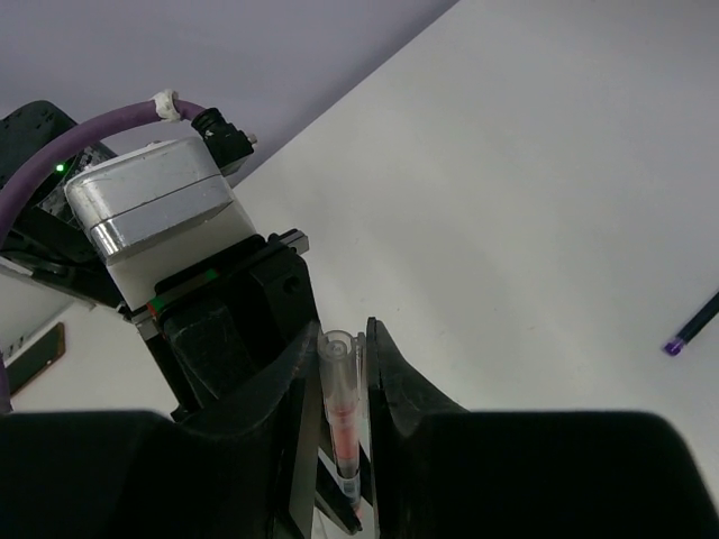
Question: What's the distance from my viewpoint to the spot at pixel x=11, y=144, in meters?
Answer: Approximately 0.193 m

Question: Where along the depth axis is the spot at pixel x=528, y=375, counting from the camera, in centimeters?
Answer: Approximately 37.1 cm

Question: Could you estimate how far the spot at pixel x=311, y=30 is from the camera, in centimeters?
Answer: Approximately 62.1 cm

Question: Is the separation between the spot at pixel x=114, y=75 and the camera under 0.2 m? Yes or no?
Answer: No

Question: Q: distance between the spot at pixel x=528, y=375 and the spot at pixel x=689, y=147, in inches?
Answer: Approximately 9.8 in

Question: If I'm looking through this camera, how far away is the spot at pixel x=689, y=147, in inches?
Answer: Approximately 15.4 in

